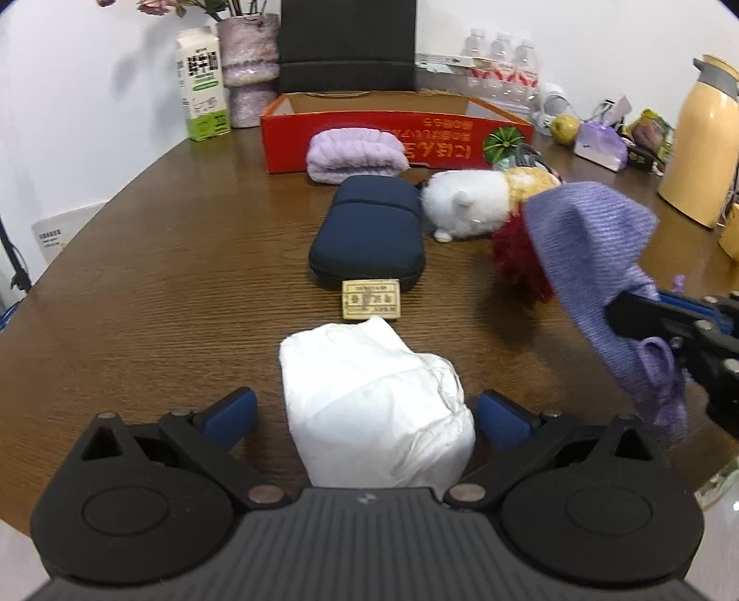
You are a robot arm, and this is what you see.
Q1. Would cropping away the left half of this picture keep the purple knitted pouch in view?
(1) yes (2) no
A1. 1

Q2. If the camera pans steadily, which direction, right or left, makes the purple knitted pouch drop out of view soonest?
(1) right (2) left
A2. 2

